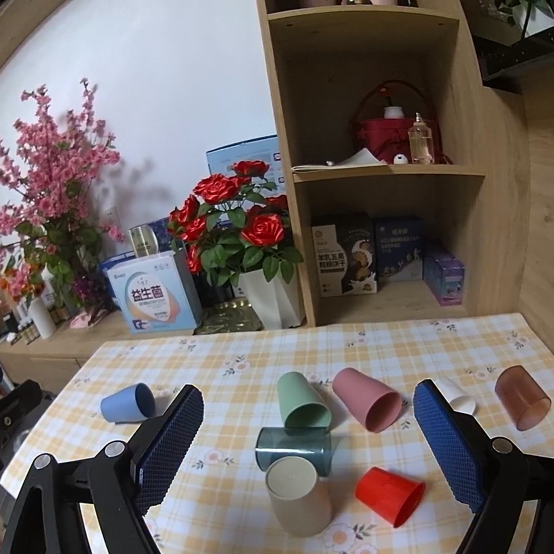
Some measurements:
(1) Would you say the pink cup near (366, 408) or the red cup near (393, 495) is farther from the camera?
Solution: The pink cup is farther.
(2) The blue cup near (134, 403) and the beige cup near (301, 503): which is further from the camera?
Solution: I'd go with the blue cup.
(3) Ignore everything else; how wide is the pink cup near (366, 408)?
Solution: Best guess: 6.3 cm.
